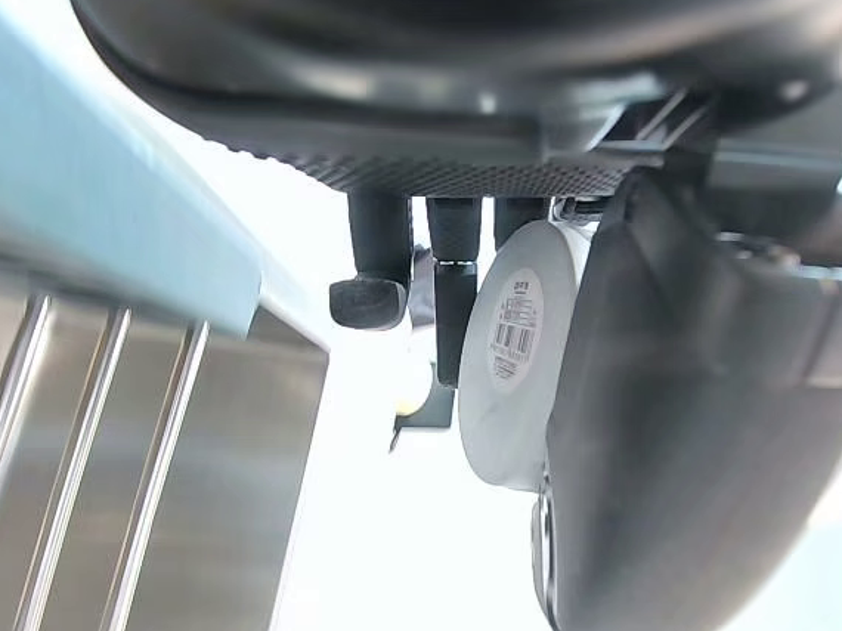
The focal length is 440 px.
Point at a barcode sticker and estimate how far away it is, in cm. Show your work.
Location: (516, 327)
Endpoints: (506, 388), (526, 269)
Span in the image = √((526 − 506)² + (388 − 269)²) = 121 px
Physical span ≈ 2.6 cm
Distance = focal length × physical span / span in the image = 440 × 2.6 / 121 = 9.5 cm
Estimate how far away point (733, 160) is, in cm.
4.6
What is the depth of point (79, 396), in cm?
13.0
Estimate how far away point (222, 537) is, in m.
0.219
